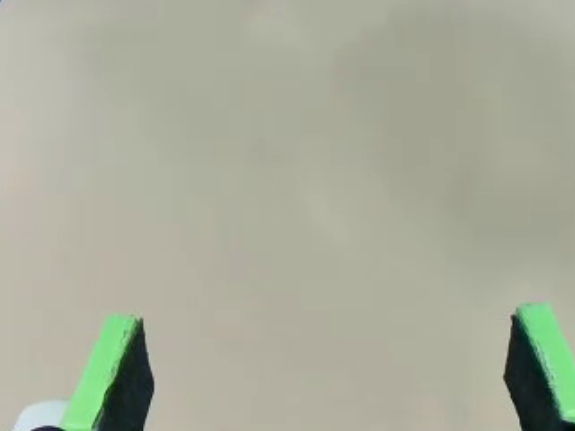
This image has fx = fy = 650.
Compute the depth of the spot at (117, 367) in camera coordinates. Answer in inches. 4.6 in.
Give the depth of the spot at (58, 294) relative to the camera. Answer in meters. 0.348 m.
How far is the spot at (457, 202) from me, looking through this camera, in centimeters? 38.3 cm.
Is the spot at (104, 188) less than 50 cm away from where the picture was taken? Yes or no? Yes.
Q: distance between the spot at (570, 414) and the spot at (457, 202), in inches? 11.6 in.
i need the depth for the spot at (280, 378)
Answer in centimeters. 32.3 cm.
